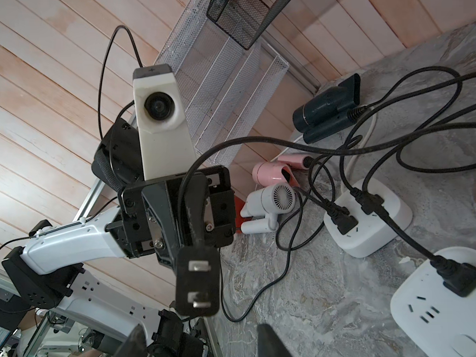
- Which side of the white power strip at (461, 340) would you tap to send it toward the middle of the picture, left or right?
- right
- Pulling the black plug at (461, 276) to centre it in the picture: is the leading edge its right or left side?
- left
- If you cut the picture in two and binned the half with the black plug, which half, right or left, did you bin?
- right
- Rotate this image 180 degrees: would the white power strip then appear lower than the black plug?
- no
